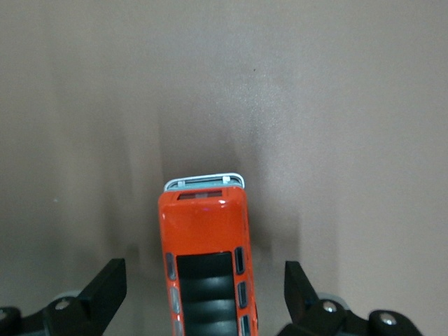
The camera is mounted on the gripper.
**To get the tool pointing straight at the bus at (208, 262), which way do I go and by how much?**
0.2 centimeters right, then 1.6 centimeters up

